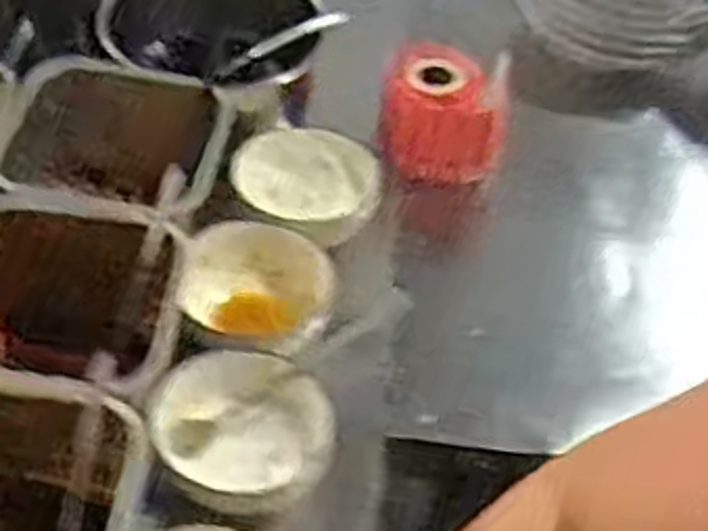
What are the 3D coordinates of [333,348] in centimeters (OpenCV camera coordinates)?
(-1.5, 5.8, 86.6)

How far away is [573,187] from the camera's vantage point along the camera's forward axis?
3.678ft

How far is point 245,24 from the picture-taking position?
42.03 inches

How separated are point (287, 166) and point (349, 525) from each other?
30.7 centimetres

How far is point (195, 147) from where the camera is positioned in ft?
3.395

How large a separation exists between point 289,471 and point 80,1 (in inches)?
19.26

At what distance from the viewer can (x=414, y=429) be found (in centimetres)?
88.0

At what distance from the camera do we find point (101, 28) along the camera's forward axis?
3.566 ft

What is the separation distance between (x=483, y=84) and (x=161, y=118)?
0.905 feet

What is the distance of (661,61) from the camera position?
1151 mm

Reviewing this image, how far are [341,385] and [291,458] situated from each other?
0.082 m

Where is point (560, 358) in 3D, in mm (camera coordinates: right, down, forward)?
(152, 69, 915)

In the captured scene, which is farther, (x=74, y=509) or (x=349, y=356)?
(x=349, y=356)

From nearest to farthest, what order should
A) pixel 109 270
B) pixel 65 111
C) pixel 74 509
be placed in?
pixel 74 509 < pixel 109 270 < pixel 65 111

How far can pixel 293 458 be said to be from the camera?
80.6 cm

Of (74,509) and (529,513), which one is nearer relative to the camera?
(529,513)

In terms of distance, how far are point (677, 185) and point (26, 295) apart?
604 millimetres

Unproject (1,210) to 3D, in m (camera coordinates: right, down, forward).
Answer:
(-0.243, -0.038, 0.835)

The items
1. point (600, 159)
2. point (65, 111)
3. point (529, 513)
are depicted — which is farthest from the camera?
point (600, 159)

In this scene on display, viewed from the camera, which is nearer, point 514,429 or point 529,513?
point 529,513

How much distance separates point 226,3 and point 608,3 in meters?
0.360

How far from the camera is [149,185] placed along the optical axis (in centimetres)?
107.2

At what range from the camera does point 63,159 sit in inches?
41.12
